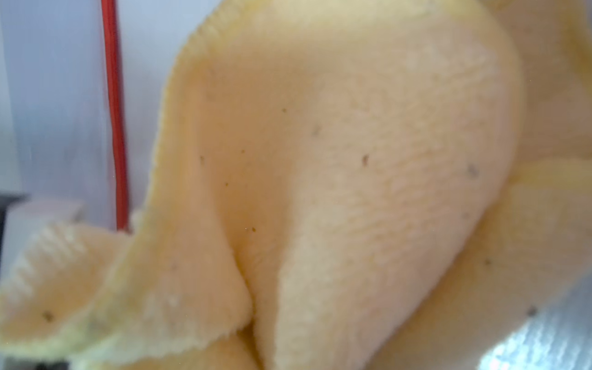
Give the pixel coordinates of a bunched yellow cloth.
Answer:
(348,187)

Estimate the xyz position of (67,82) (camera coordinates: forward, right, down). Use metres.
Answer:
(0.237, -0.182, -0.076)

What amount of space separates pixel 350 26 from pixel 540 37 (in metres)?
0.073

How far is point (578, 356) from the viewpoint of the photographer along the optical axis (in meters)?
0.109

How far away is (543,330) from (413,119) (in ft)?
0.330

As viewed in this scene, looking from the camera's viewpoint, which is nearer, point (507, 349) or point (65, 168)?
point (507, 349)

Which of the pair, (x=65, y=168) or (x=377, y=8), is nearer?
(x=377, y=8)

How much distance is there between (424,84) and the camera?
6.5 centimetres

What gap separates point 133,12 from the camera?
0.643ft

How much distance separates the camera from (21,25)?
0.265 m

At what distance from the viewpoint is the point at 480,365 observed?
0.123 m

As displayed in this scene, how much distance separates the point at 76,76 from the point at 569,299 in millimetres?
312

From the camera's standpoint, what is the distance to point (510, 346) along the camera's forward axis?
0.118m

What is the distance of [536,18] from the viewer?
0.338 feet

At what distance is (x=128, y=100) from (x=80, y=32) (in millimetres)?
71

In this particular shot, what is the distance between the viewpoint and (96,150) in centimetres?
22.7

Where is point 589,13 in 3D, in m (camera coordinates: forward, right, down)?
(0.099, 0.086, -0.047)

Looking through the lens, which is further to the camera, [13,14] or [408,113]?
[13,14]
